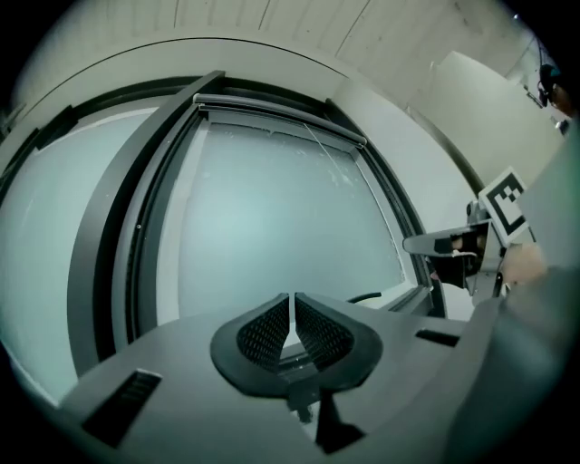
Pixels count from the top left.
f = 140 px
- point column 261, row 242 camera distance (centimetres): 30
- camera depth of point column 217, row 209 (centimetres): 30
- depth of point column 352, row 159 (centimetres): 67
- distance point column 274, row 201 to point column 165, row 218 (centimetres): 27
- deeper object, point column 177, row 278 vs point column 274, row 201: point column 274, row 201
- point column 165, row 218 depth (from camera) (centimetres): 24
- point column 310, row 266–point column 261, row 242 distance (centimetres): 13
